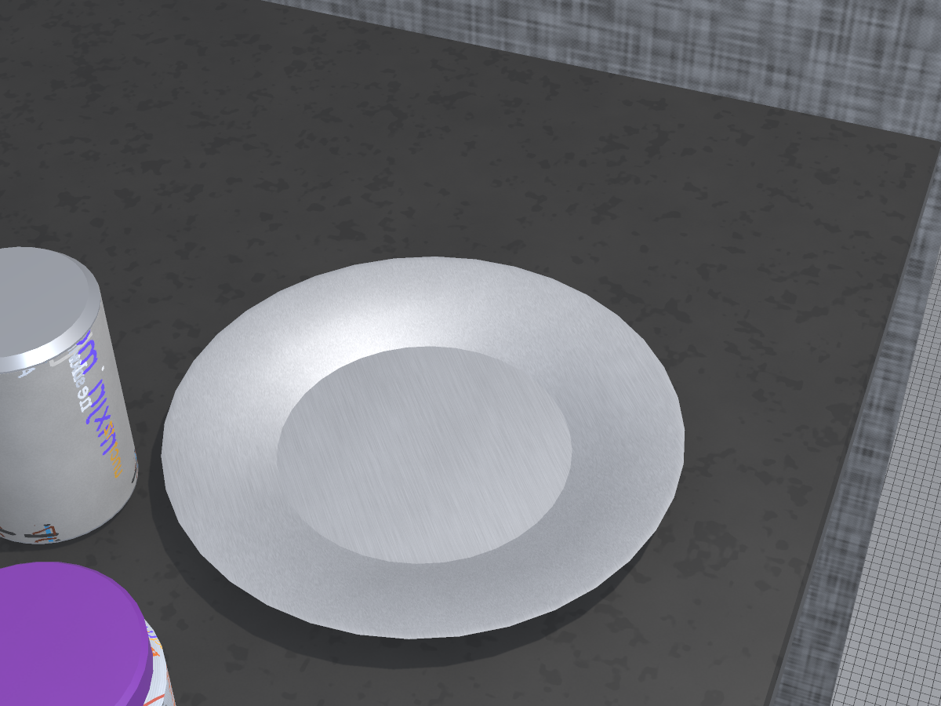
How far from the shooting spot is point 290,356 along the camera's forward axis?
0.783m

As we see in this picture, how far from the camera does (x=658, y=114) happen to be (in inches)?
36.81

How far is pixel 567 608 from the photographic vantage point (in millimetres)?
688

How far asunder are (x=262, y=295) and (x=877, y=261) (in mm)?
309

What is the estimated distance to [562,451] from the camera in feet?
2.448

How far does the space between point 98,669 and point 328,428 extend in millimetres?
231

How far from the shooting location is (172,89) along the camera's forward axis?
95.7 centimetres

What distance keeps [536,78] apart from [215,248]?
0.225 meters

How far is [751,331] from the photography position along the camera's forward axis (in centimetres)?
80.7

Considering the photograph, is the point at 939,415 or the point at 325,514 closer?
the point at 325,514

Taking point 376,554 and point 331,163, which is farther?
point 331,163

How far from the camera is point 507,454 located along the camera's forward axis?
745 millimetres

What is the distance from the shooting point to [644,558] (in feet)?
2.320

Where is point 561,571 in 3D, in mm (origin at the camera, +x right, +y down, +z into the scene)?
(37, 89, 684)

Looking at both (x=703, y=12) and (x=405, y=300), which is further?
(x=703, y=12)

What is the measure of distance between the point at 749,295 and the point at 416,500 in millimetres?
210

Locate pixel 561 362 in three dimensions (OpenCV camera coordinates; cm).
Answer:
(4.2, 0.5, 78.0)
